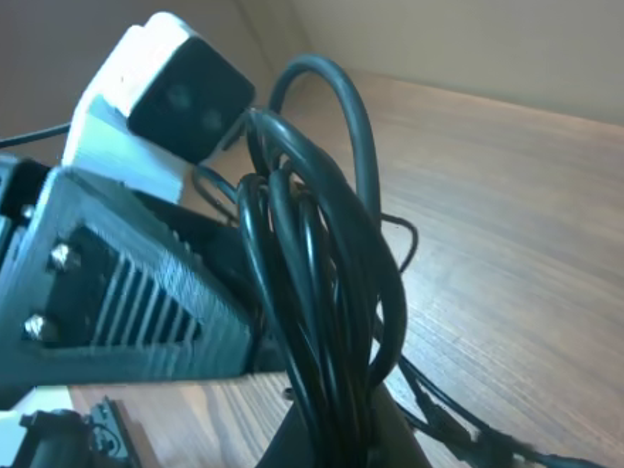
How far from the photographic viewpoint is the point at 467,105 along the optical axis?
756mm

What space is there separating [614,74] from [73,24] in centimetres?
86.8

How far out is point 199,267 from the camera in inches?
5.05

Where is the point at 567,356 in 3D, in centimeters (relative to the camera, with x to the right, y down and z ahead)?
(25.1, 12.0, 43.1)

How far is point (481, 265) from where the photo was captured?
21.39 inches

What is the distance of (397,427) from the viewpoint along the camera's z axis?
69 mm

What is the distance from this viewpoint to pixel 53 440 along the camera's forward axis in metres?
0.46

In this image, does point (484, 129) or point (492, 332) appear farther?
point (484, 129)

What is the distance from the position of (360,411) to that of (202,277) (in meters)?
0.06

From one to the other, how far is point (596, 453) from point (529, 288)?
0.580ft

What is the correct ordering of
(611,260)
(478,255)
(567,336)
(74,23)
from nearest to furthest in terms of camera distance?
(567,336), (611,260), (478,255), (74,23)

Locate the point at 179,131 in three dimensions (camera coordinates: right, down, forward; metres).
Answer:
(-0.052, -0.041, 0.186)

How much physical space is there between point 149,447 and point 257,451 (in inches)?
6.35

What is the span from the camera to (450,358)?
0.49 meters

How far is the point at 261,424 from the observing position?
54.0 cm

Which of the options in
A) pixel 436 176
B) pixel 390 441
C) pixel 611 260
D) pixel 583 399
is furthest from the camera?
pixel 436 176

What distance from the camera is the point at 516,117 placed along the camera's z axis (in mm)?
684

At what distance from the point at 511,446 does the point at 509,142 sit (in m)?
0.43

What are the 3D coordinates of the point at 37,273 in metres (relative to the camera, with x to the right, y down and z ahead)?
(-0.077, 0.011, 0.135)

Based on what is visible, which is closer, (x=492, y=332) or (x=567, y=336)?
(x=567, y=336)

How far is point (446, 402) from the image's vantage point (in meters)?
0.46

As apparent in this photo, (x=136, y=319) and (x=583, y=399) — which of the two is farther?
(x=583, y=399)

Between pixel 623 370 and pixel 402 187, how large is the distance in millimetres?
385
